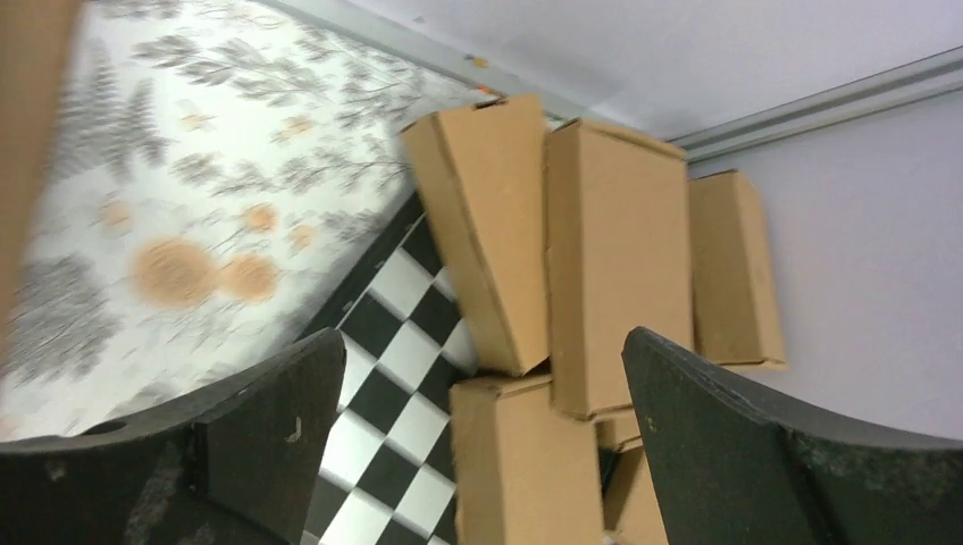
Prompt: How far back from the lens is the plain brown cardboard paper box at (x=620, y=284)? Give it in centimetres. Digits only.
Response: 34.5

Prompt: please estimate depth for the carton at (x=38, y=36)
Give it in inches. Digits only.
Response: 9.3

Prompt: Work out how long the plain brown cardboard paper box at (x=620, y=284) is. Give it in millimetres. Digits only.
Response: 202

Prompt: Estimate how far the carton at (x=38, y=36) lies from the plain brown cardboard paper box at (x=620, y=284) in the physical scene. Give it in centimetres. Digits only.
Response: 35.1

